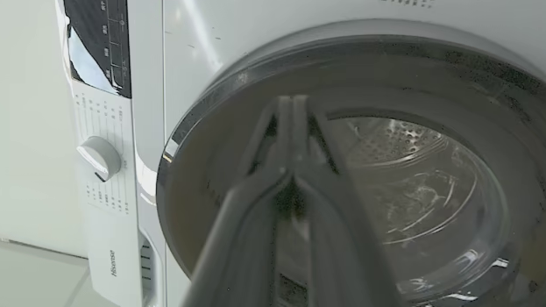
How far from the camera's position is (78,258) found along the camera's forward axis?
4.876 feet

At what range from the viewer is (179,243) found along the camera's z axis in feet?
1.774

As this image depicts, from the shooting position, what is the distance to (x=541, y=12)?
35.1 centimetres

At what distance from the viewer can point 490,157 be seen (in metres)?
0.413

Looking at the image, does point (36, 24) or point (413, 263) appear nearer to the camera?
point (413, 263)

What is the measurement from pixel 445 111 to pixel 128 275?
0.524 metres

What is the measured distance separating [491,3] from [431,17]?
1.98 inches

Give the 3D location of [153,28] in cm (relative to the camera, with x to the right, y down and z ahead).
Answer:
(-12.4, -12.8, 43.5)

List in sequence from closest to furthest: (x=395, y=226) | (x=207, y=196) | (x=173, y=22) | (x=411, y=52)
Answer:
(x=411, y=52) → (x=173, y=22) → (x=207, y=196) → (x=395, y=226)

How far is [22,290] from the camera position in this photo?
1.376 m

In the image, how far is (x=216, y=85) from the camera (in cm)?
39.9

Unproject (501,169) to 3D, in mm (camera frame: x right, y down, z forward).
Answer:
(221, 16, 419)

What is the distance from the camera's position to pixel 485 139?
0.395 metres

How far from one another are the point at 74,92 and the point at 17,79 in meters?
0.834

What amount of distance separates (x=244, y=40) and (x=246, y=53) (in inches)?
0.50

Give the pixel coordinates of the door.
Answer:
(544,151)

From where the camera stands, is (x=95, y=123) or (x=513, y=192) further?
(x=95, y=123)

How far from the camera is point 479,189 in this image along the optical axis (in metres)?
0.517
